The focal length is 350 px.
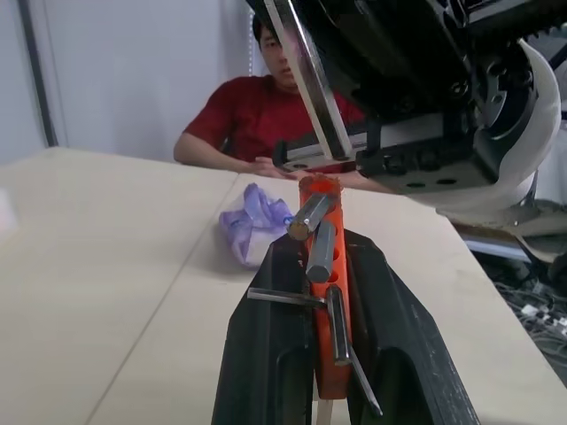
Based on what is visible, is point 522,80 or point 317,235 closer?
point 317,235

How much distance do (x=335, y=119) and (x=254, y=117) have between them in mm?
910

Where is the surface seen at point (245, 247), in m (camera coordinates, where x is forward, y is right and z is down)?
(0.383, -0.042, 0.037)

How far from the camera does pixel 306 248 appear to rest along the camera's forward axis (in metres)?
0.08

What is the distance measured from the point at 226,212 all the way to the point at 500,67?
0.38m

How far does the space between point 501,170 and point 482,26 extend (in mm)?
46

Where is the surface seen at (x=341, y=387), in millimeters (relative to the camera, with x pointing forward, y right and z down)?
(64, 10, 32)

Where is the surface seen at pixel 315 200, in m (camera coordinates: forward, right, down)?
(0.072, 0.006, -0.003)

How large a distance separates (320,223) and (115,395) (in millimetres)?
258

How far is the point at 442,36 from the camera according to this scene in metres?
0.08

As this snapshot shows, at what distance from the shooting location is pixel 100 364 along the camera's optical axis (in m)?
0.27

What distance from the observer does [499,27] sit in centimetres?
9.9

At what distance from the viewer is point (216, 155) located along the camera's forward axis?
95.6 cm

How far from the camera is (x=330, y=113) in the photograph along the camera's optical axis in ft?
0.28

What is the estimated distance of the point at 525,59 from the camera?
0.11 meters

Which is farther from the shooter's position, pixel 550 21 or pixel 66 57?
pixel 66 57

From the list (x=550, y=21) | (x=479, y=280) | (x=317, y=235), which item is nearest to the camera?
(x=317, y=235)

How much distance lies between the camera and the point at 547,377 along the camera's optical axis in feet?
1.04

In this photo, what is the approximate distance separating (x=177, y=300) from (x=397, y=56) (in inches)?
12.65

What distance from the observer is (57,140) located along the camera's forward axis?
2.911 ft

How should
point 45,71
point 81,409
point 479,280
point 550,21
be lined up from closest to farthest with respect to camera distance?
point 550,21, point 81,409, point 479,280, point 45,71

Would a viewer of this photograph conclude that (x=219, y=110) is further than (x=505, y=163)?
Yes

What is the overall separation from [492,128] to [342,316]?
0.286ft
